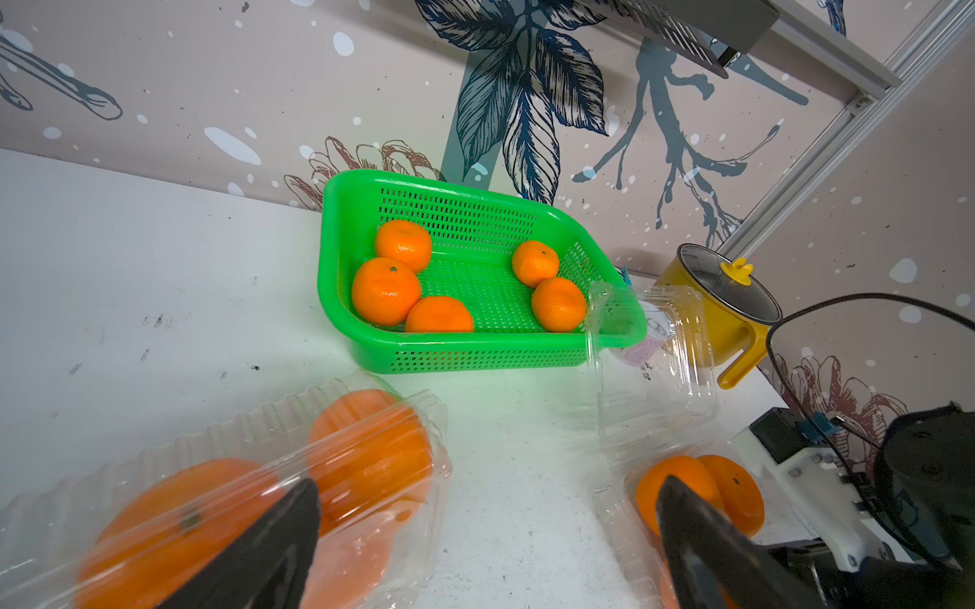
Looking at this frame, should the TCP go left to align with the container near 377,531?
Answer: Yes.
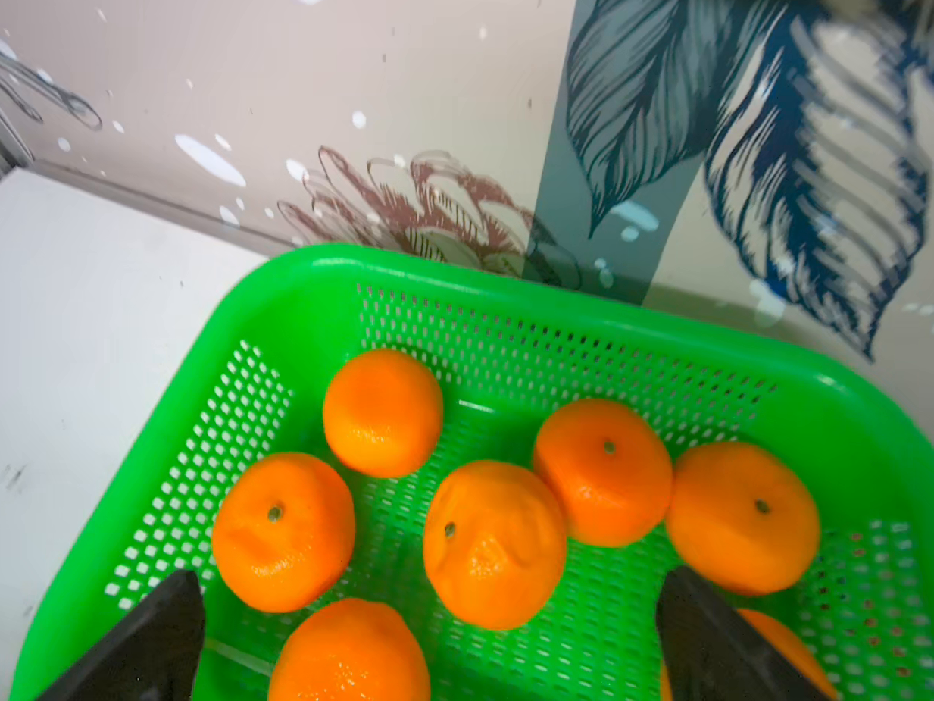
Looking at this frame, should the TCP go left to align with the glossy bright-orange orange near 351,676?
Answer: Yes.
